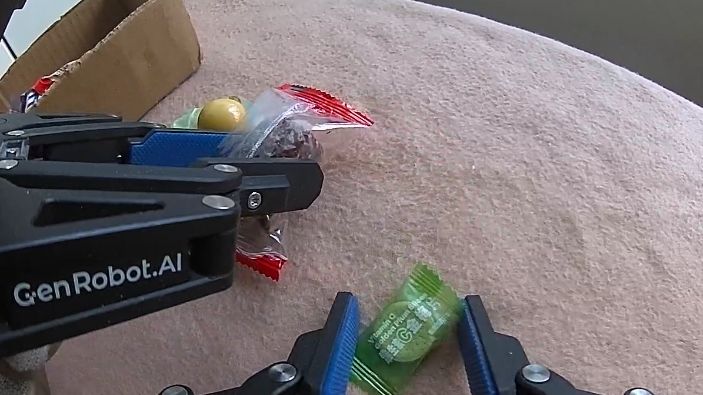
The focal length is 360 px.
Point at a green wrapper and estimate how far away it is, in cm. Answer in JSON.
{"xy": [423, 312], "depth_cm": 11.7}
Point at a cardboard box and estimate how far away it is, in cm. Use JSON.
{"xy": [132, 44], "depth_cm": 14.2}
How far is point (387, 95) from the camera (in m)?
0.178
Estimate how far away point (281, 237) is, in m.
0.136
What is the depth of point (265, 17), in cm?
22.4
